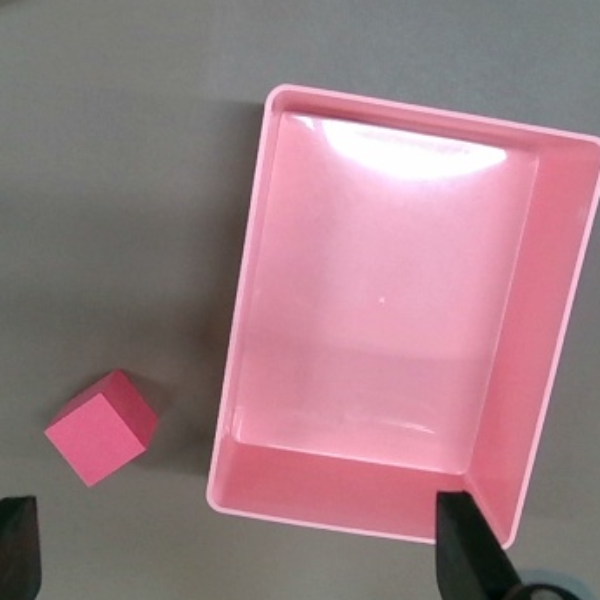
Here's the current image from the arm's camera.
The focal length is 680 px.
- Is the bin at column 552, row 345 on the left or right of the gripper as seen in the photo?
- Right.
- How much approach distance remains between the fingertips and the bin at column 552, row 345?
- Approximately 12.9 inches.
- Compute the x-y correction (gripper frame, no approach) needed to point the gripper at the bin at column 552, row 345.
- 8.4 inches to the right / 1.6 inches down.
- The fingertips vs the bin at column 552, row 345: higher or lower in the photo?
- Lower.
